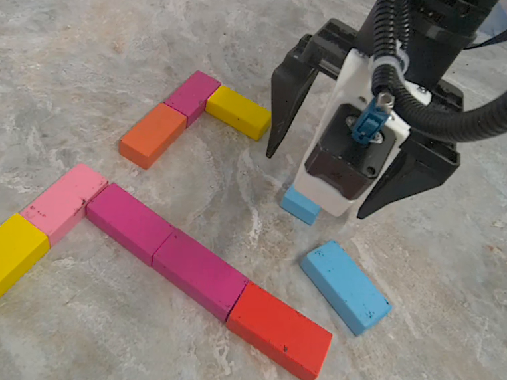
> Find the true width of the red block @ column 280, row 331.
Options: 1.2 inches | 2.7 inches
1.2 inches
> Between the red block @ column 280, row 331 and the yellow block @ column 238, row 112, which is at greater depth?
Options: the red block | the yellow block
the yellow block
